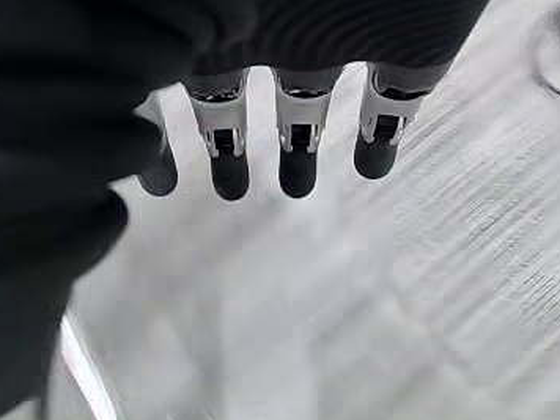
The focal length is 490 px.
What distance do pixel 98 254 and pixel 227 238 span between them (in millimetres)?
553

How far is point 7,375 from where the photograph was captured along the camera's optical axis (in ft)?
0.227

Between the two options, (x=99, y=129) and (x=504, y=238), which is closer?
(x=99, y=129)

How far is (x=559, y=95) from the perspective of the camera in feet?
2.168

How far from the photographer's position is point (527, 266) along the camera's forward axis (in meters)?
0.610

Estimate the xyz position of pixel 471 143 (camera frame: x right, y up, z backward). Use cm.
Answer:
(24.5, 8.5, -64.3)

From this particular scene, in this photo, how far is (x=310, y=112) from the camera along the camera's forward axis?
0.150 m

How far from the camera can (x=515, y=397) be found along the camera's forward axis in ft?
1.890

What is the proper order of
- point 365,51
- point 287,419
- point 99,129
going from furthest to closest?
1. point 287,419
2. point 365,51
3. point 99,129

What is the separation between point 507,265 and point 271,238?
0.287 meters

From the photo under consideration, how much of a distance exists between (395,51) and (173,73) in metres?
0.042

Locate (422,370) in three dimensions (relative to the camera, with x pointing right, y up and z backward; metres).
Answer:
(0.164, -0.185, -0.583)

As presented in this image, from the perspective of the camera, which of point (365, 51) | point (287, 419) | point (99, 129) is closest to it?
point (99, 129)

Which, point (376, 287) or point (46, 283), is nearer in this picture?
point (46, 283)

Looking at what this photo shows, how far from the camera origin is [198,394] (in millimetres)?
582

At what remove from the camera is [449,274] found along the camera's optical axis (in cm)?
60.7

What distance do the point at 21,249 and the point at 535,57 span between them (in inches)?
29.39

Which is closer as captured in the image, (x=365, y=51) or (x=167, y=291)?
(x=365, y=51)

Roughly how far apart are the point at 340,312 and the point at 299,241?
98mm

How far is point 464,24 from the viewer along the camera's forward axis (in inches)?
3.19

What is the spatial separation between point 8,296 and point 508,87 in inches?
27.92

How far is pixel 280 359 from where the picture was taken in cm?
58.8

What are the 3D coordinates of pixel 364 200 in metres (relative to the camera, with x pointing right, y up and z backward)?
(0.106, 0.012, -0.625)
